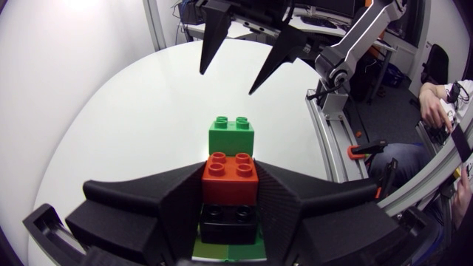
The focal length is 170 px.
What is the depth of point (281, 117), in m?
0.40
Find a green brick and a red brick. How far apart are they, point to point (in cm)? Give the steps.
Green brick: at (230, 136), depth: about 11.7 cm
Red brick: at (230, 168), depth: about 9.9 cm
Difference across the image: about 1.8 cm
Depth difference = 11.7 - 9.9 = 1.8 cm
Straight-line distance = sqrt(difference across the image^2 + depth difference^2) = sqrt(1.8^2 + 1.8^2) = 2.5 cm
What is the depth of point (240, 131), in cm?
11.6
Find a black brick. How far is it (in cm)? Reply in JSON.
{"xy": [230, 221], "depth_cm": 7.7}
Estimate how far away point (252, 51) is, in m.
0.69
